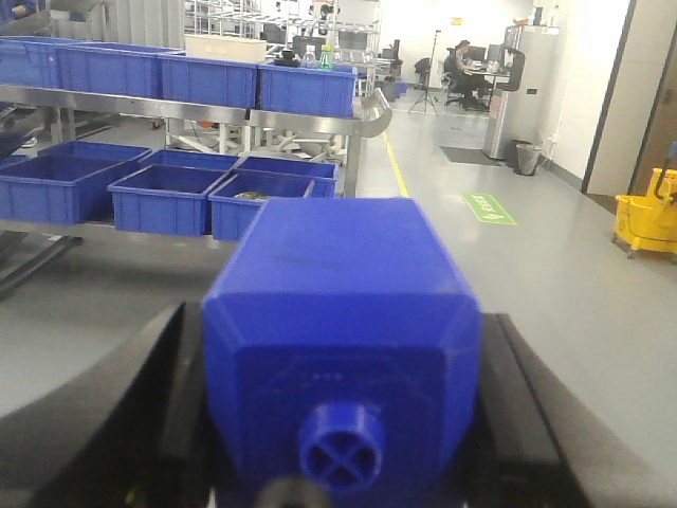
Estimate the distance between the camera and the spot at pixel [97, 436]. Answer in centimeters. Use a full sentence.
The spot at pixel [97, 436] appears at a camera distance of 6.6 centimeters.
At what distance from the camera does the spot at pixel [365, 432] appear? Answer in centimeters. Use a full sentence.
The spot at pixel [365, 432] has a depth from the camera of 7.3 centimeters.
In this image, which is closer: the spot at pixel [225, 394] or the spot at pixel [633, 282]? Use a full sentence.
Looking at the spot at pixel [225, 394] and the spot at pixel [633, 282], what sits nearer the lens is the spot at pixel [225, 394].
